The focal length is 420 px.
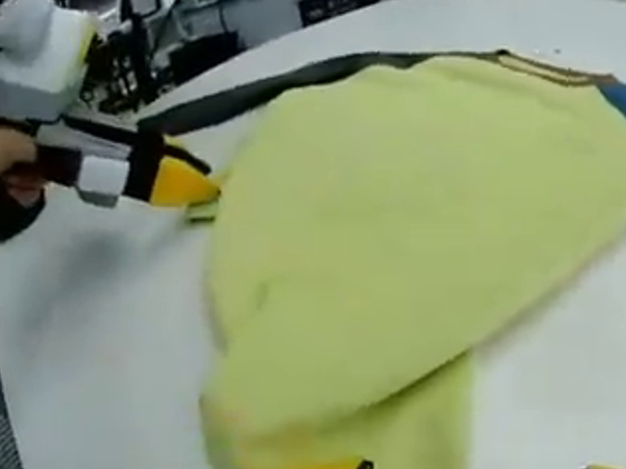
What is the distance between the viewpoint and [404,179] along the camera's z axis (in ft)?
0.786

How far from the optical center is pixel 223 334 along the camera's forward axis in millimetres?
189

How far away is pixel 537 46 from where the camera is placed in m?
0.412

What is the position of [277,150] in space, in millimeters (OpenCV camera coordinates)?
(-29, -62, 313)

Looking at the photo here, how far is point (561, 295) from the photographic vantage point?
0.492 ft

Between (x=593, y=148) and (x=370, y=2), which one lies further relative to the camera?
(x=370, y=2)

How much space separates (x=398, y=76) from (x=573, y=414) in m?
0.334

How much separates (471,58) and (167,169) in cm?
30.8

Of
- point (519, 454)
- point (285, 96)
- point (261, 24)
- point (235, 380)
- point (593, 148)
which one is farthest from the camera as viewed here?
point (261, 24)

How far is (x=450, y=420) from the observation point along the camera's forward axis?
0.126m

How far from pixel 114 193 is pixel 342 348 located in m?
0.175

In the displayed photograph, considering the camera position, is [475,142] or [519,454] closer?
[519,454]

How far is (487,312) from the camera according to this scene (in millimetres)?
153

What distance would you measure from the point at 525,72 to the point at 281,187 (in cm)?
24.7

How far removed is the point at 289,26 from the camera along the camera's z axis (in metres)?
2.048

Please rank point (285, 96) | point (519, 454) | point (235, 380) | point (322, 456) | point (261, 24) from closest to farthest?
point (519, 454)
point (322, 456)
point (235, 380)
point (285, 96)
point (261, 24)

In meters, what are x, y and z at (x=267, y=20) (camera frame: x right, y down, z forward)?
(-0.337, -1.152, 2.110)

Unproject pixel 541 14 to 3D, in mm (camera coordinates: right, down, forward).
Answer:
(342, -383, 558)

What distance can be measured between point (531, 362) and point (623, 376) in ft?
0.119

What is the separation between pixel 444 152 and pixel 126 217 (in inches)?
9.66

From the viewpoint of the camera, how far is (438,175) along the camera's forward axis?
0.234m

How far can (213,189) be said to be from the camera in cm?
27.8

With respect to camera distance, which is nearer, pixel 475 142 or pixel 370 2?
pixel 475 142
